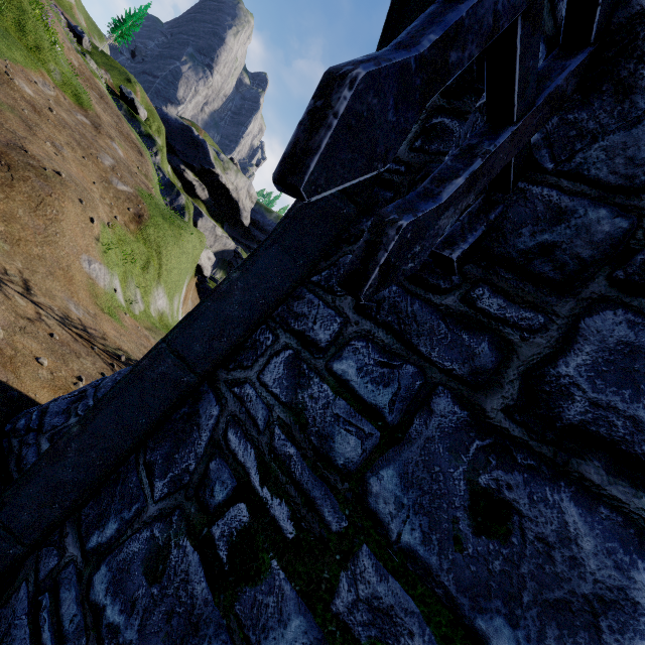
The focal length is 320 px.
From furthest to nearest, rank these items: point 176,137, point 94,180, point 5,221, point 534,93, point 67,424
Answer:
point 176,137
point 94,180
point 5,221
point 67,424
point 534,93

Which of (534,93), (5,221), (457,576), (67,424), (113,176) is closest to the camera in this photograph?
(457,576)

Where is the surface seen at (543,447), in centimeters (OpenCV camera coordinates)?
(80, 45, 116)

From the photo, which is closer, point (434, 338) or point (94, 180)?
point (434, 338)

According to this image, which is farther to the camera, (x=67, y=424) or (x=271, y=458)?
(x=67, y=424)

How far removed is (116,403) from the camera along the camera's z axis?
75.7 inches

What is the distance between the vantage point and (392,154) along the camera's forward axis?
96 cm

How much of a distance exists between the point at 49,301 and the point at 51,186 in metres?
5.99

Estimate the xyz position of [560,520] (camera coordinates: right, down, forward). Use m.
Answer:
(0.78, 0.65, 1.06)

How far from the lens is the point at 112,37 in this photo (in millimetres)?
47781

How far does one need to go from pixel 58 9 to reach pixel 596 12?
70.4 meters

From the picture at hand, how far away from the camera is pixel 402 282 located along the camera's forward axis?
1742 millimetres

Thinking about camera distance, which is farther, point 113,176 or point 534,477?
point 113,176

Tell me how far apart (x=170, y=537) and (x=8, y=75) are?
997 inches

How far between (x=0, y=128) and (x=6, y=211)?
503cm

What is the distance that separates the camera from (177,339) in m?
1.99

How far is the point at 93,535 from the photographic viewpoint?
1787 mm

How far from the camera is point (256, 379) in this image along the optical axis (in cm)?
188

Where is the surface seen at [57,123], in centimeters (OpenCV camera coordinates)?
(-1505, -1132, 1834)

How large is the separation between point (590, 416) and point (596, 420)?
19mm

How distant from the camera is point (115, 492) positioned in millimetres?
1879

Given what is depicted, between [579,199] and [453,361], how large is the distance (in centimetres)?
86

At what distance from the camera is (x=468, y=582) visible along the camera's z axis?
1.07 metres
